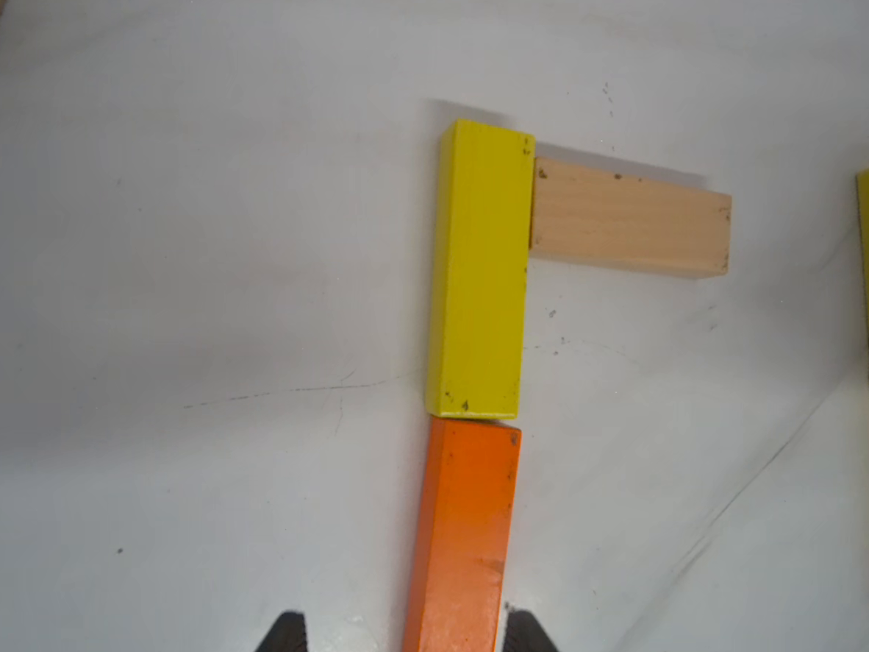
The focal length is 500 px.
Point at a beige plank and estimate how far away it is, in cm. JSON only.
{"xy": [627, 220], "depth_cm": 17.7}
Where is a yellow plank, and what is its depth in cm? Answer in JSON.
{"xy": [478, 270], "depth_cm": 15.8}
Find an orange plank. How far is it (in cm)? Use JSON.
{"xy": [462, 568], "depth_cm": 16.1}
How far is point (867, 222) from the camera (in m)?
0.232
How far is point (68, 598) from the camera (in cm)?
14.0
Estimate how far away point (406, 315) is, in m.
0.167
